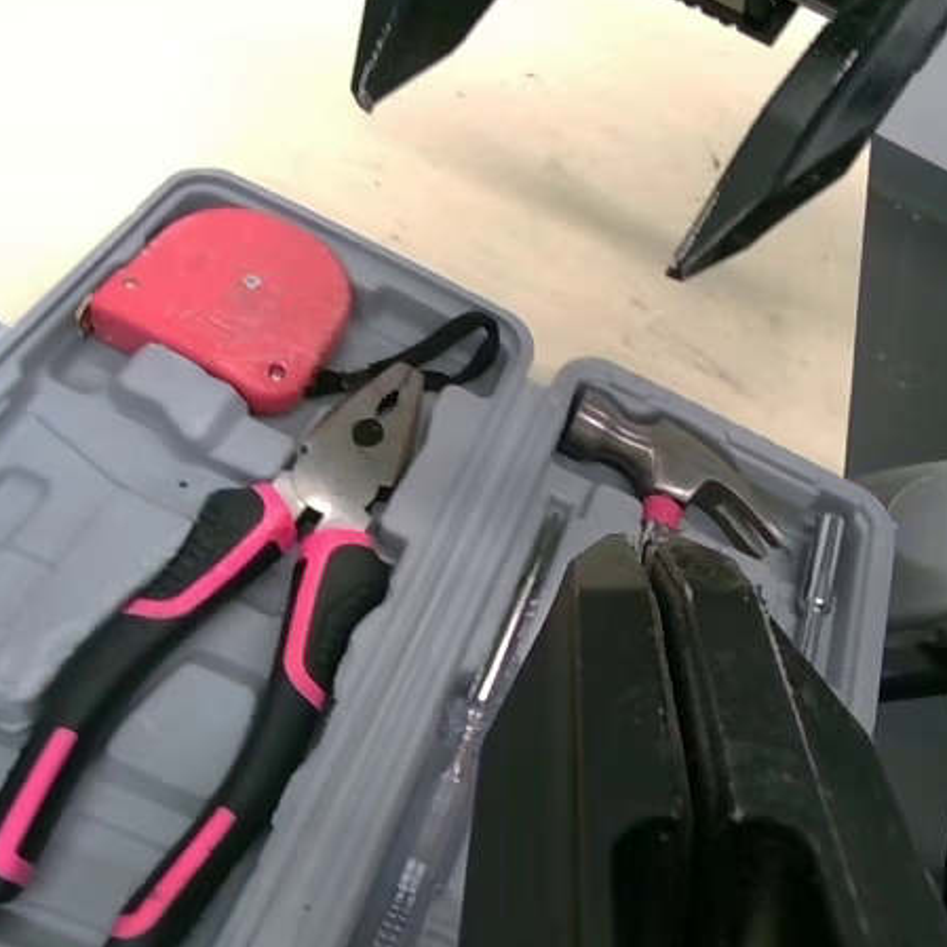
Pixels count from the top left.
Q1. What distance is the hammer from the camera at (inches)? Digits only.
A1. 9.8

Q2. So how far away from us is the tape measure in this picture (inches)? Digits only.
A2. 8.7

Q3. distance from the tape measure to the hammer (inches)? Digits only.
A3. 5.1

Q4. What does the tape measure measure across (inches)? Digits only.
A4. 2.2

